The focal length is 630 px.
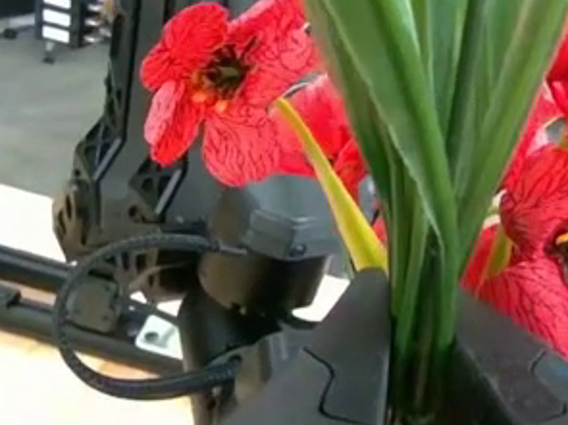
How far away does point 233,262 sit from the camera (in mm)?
256

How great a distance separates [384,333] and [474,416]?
0.02 metres

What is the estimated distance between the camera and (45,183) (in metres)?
2.32

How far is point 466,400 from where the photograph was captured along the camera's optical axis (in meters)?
0.07

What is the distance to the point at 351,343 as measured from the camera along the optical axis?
76 mm

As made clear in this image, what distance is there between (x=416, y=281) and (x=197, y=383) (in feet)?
0.66

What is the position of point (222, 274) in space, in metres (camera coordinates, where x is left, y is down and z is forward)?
(0.024, 0.025, 0.262)

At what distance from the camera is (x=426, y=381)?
87 mm

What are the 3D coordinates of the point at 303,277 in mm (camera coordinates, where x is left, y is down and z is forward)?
(-9, 26, 254)

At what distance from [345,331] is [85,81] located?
134.18 inches

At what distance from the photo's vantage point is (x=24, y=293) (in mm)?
528

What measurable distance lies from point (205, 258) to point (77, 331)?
0.24m

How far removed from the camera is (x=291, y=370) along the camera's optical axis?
7.1 centimetres

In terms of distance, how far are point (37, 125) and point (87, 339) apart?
2.45 meters

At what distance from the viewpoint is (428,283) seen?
88 mm

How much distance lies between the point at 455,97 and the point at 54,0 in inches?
66.77

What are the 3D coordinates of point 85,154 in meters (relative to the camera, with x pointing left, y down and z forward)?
(0.126, -0.037, 0.417)

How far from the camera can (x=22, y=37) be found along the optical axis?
365.7 centimetres
